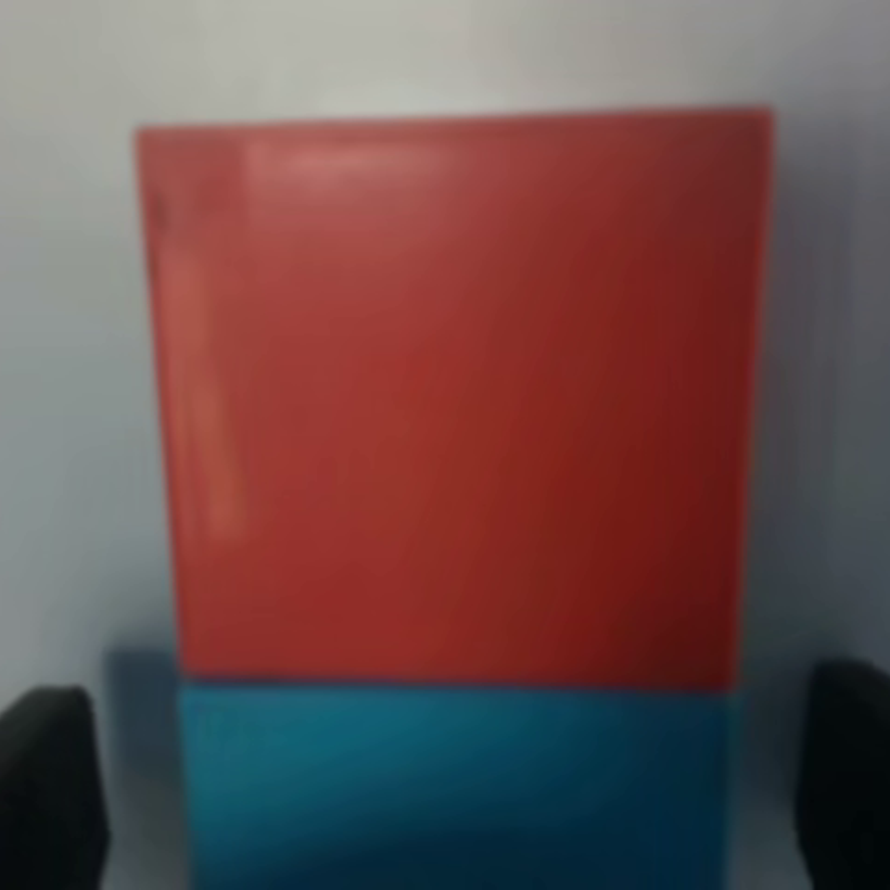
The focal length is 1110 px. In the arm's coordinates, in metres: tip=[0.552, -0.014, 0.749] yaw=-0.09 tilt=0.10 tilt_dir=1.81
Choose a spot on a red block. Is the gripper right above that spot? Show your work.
Red block: pixel (455, 388)
Spot straight below the gripper: (438, 738)
Gap right in the image ≈ 0.001 m
Gap up in the image ≈ 0.044 m
Image right, in the arm's axes = (cos(yaw), sin(yaw)) = (cos(-0.09), sin(-0.09)) = (0.996, -0.090)
Image up, in the arm's axes = (-sin(yaw), cos(yaw)) = (0.090, 0.996)
Move = gap right × image right + gap up × image up = 0.001 × (0.996, -0.090) + 0.044 × (0.090, 0.996) = (0.005, 0.044) m
New position = tip + move = (0.552, -0.014) + (0.005, 0.044) = (0.557, 0.030) m
Distance to move = √(0.005² + 0.044²) = 0.044 m
Lined up (within 0.02 m)? 0.044 ≥ 0.02, so no
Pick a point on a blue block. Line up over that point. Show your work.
Blue block: pixel (455, 790)
Spot straight below the gripper: (438, 738)
Gap right in the image ≈ 0.001 m
Gap up in the image ≈ 0.008 m, ignoring height (the point only appears below the landing spot because of the viewpoint)
Image right, in the arm's axes = (cos(yaw), sin(yaw)) = (cos(-0.09), sin(-0.09)) = (0.996, -0.090)
Image up, in the arm's axes = (-sin(yaw), cos(yaw)) = (0.090, 0.996)
Move = gap right × image right + gap up × image up = 0.001 × (0.996, -0.090) + 0.008 × (0.090, 0.996) = (0.002, 0.008) m
New position = tip + move = (0.552, -0.014) + (0.002, 0.008) = (0.554, -0.006) m
Distance to move = √(0.002² + 0.008²) = 0.008 m
Lined up before the move (within 0.02 m)? 0.008 < 0.02, so yes
